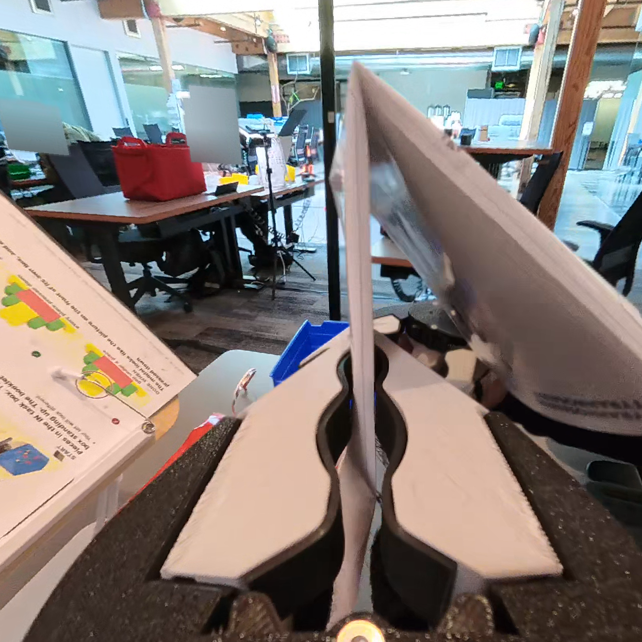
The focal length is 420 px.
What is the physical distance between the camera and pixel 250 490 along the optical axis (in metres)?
0.07

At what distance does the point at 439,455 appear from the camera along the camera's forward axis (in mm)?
79

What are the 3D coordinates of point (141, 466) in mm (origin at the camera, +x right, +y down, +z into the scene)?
(-251, 213, 602)

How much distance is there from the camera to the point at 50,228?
12.550 ft

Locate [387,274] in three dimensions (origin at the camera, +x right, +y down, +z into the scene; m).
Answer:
(0.365, -0.227, 2.211)

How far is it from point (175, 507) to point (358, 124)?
0.288 ft

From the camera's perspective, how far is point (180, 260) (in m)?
3.28

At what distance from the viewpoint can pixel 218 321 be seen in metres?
2.89

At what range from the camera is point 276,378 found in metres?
0.64

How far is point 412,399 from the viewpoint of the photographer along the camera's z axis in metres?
0.10

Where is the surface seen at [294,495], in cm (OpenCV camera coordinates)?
(-0.5, 3.2, 7.3)

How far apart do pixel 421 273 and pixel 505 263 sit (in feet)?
0.19

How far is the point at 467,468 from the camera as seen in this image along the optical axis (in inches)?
2.96

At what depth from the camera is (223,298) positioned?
329.0 cm
